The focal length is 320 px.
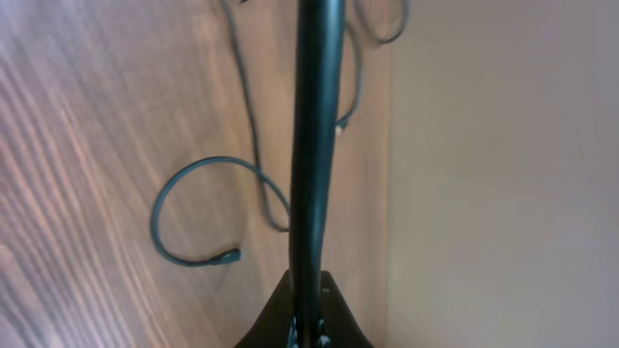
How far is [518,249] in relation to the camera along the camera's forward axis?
1.908 ft

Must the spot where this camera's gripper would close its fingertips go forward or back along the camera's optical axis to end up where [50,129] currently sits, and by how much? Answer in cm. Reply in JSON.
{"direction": "forward", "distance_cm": 12.4}

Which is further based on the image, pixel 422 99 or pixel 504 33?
pixel 422 99

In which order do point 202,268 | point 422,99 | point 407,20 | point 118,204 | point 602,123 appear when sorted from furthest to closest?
point 422,99
point 407,20
point 602,123
point 202,268
point 118,204

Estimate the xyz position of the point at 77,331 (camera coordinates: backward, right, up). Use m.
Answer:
(-0.266, -0.199, -0.134)

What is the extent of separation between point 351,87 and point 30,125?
0.395 meters

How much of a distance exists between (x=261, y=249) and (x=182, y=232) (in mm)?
127

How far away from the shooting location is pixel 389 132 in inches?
24.90

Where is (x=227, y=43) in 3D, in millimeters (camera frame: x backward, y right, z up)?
(-309, -81, 131)

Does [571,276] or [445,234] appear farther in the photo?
[445,234]

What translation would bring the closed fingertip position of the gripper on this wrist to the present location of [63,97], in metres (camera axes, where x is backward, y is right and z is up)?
(-0.125, -0.174, 0.089)

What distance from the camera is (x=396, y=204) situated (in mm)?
730

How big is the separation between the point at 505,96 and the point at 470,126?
0.240 feet

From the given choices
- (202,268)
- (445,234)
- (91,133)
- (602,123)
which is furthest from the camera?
(445,234)

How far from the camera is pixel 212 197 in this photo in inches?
13.37

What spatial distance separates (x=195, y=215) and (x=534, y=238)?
1.873 feet

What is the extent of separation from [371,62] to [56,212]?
18.26 inches

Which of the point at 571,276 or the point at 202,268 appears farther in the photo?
the point at 571,276

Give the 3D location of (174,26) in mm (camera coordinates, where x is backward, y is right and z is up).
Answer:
(-267, -116, 127)

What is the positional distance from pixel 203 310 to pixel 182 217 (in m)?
0.128

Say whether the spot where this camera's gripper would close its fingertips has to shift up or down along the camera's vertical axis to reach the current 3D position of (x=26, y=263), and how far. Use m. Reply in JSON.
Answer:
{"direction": "down", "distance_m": 0.031}

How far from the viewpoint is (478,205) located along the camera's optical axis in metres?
0.598

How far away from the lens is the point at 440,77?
1.772 ft

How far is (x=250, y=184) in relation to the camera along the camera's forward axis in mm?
379

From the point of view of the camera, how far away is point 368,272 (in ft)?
2.370

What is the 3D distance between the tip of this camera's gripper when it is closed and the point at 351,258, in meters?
0.570

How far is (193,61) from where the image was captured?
287 mm
